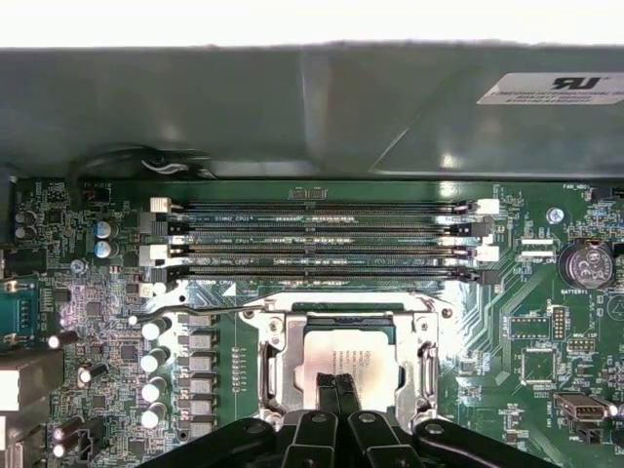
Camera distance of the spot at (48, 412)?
18.3 centimetres
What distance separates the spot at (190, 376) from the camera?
18.2 centimetres
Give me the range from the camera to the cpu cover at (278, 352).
18.0 centimetres
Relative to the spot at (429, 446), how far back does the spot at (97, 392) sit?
8.3 centimetres
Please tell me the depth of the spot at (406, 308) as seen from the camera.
18.1 centimetres
